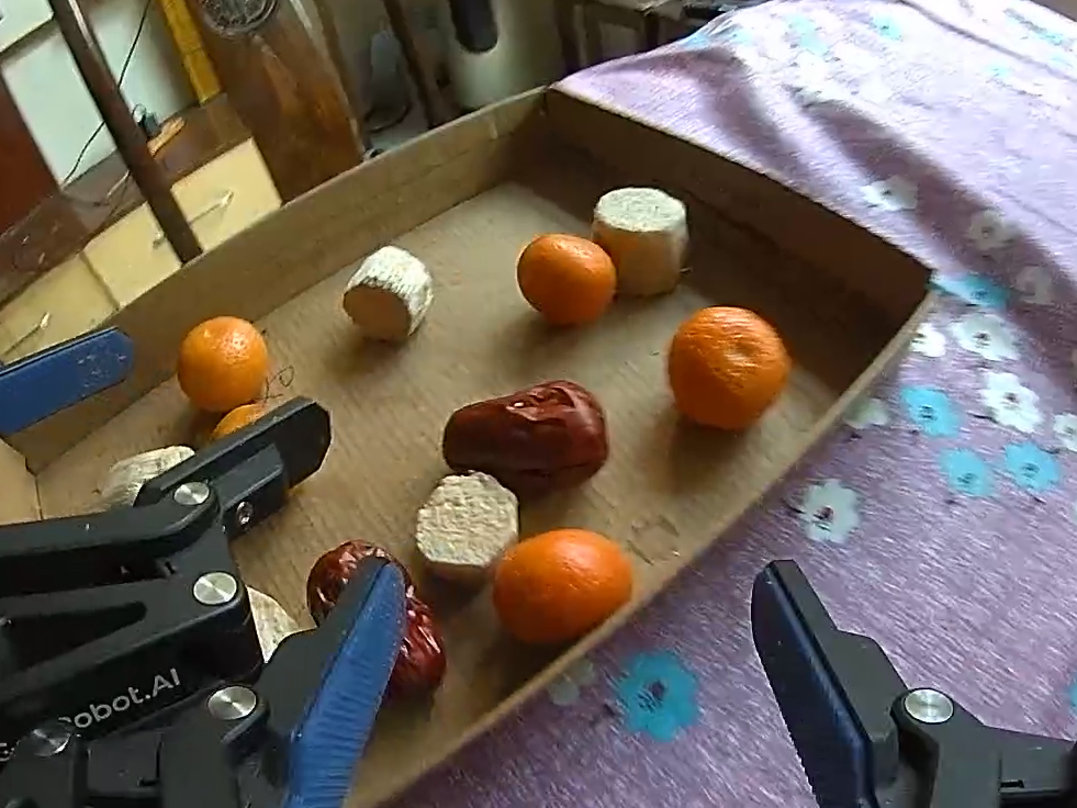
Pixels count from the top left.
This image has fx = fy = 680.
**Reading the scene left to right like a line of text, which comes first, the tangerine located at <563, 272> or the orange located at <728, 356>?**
the tangerine

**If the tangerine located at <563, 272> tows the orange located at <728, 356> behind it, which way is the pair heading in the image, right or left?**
left

